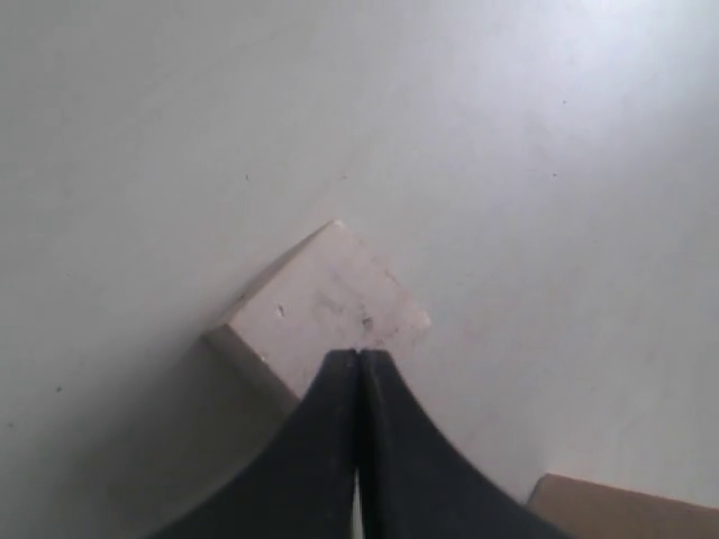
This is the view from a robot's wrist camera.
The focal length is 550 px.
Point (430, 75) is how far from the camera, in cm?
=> 22.6 centimetres.
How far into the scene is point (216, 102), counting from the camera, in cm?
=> 18.4 centimetres.
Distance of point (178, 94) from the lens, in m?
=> 0.179 metres.
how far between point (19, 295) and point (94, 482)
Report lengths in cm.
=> 5.3 centimetres.
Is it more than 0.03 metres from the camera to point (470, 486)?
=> Yes.
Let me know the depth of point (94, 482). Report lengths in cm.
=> 14.5 centimetres.
